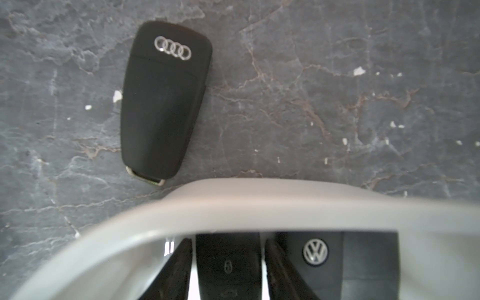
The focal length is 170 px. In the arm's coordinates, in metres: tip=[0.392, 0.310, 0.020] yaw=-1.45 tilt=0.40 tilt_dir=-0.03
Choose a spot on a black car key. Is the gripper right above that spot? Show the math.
Black car key: at (170, 53)
Spot straight below the gripper: (232, 246)
Offset right in the picture ≈ -0.028 m
Offset up in the picture ≈ 0.090 m
Picture right, in the arm's axes = (cos(yaw), sin(yaw)) = (cos(-1.45), sin(-1.45)) = (0.121, -0.993)
Picture up, in the arm's axes = (-sin(yaw), cos(yaw)) = (0.993, 0.121)
Move = offset right × picture right + offset up × picture up = -0.028 × (0.121, -0.993) + 0.090 × (0.993, 0.121) = (0.086, 0.039) m
New position = tip + move = (0.392, 0.310) + (0.086, 0.039) = (0.478, 0.349) m
Distance to move = √(0.086² + 0.039²) = 0.094 m
Lined up (within 0.02 m)? 0.094 ≥ 0.02, so no
